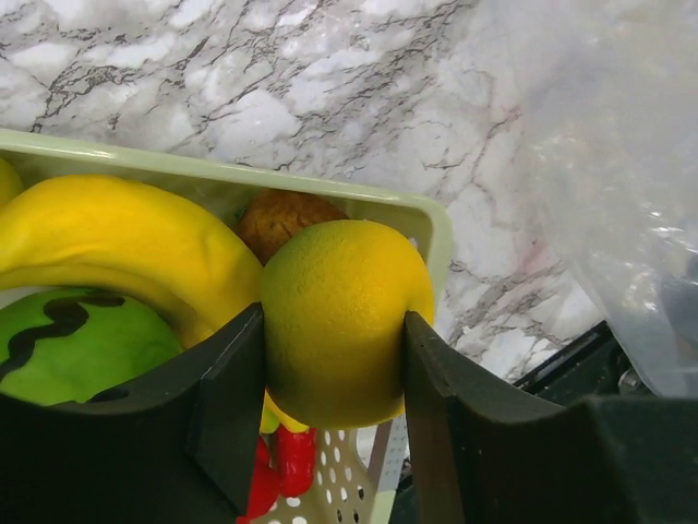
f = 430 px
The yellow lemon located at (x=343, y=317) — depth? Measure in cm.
The distance between the lens and the yellow lemon located at (x=343, y=317) is 12.5 centimeters.
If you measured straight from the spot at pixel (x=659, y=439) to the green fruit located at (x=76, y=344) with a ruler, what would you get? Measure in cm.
The straight-line distance between the spot at pixel (x=659, y=439) and the green fruit located at (x=76, y=344) is 15.2 centimeters.
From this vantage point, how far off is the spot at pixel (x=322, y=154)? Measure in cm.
Relative to the camera, the spot at pixel (x=322, y=154) sits at a depth of 23.8 centimeters.
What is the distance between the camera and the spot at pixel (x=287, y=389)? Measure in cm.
The estimated depth of the spot at pixel (x=287, y=389) from the camera is 13.1 centimeters.
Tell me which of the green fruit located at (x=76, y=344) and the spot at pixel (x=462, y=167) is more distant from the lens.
Depth comparison of the green fruit located at (x=76, y=344) and the spot at pixel (x=462, y=167): the farther is the spot at pixel (x=462, y=167).
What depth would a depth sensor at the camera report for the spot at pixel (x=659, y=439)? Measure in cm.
The distance from the camera to the spot at pixel (x=659, y=439) is 3.1 centimeters.
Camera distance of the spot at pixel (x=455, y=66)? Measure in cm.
The depth of the spot at pixel (x=455, y=66) is 25.3 centimeters.
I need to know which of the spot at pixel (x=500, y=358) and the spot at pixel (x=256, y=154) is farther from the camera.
Of the spot at pixel (x=500, y=358) and the spot at pixel (x=256, y=154), the one farther from the camera is the spot at pixel (x=500, y=358).
